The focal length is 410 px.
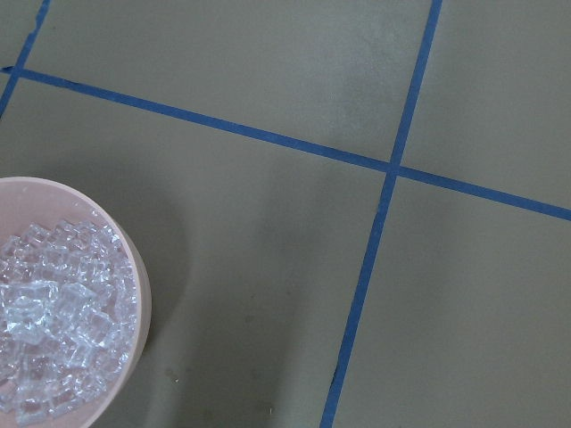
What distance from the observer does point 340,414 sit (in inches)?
14.07

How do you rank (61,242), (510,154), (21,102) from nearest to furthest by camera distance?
(61,242)
(510,154)
(21,102)

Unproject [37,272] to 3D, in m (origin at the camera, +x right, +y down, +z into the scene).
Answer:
(-0.217, 0.052, 0.358)

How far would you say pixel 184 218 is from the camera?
1.298 ft

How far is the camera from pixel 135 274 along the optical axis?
11.91 inches

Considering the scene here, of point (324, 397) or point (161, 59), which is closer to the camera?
point (324, 397)

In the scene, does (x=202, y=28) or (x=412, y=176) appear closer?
(x=412, y=176)

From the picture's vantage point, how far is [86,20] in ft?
1.45

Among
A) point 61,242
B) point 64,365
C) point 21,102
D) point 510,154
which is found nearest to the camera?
point 64,365

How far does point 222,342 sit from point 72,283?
0.14 m

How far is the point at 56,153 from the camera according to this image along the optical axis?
41.4 centimetres

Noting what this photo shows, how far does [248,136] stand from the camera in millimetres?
408

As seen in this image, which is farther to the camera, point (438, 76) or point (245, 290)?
point (438, 76)

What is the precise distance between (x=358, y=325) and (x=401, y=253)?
0.08 m

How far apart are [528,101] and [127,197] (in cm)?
40.2

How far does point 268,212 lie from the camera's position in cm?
39.3

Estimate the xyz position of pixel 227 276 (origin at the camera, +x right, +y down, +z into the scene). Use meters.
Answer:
(-0.055, 0.060, 0.384)

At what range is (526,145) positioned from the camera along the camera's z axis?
39.3 centimetres

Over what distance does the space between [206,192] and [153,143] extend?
0.07m

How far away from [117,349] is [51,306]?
6.6 centimetres

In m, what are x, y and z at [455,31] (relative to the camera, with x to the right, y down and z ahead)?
(0.171, -0.184, 0.418)

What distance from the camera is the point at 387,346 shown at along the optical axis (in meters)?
0.37

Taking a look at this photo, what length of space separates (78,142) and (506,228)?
0.42m
